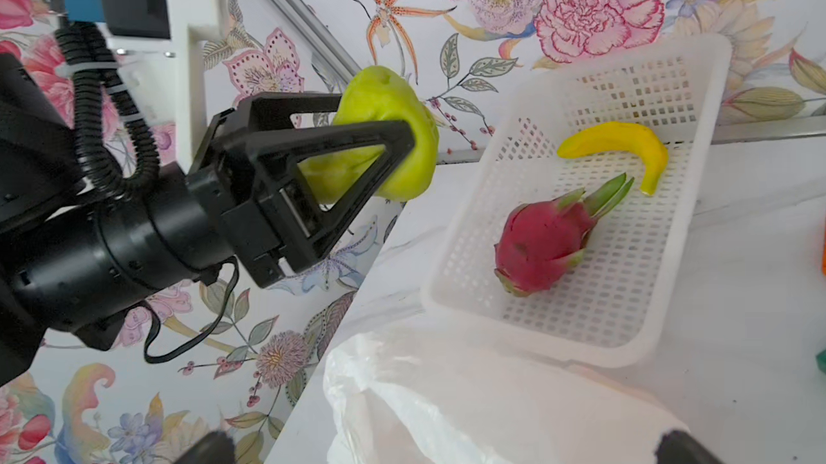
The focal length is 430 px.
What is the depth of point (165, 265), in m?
0.220
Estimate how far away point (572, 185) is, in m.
0.587
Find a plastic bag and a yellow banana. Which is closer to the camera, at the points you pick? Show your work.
Plastic bag: at (440, 445), depth ~ 18.5 cm
Yellow banana: at (621, 147), depth ~ 54.6 cm
Comparison: 18.5 < 54.6
Answer: plastic bag
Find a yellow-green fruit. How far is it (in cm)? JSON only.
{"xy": [421, 143], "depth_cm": 23.2}
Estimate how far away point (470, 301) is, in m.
0.524
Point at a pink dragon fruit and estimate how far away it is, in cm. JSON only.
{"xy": [541, 241], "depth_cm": 46.1}
